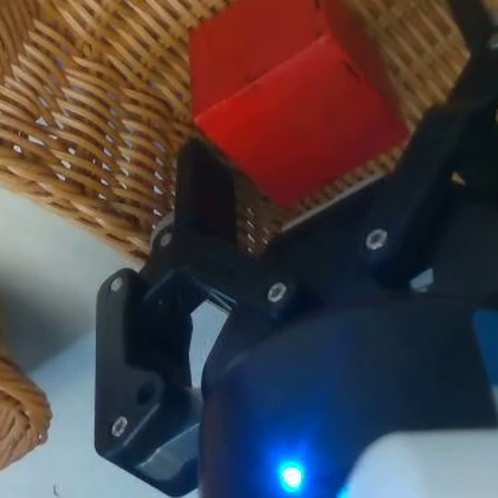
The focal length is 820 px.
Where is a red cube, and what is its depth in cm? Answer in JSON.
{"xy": [294, 101], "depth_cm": 24.5}
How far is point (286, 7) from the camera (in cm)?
25.2
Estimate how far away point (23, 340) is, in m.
0.42
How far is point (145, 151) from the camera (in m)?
0.30
